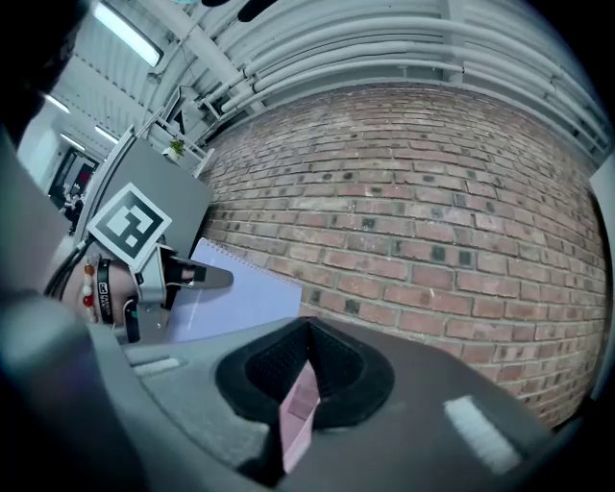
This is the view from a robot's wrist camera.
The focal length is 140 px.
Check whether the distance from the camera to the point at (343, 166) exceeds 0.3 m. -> yes
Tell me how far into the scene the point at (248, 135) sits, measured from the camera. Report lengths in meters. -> 0.973 m
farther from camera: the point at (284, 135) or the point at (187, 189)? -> the point at (284, 135)
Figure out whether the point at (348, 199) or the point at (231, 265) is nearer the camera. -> the point at (231, 265)
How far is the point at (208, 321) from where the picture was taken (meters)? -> 0.182 m
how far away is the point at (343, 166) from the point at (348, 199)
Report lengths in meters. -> 0.153 m
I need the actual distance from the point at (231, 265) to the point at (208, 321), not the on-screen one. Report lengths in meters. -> 0.095 m
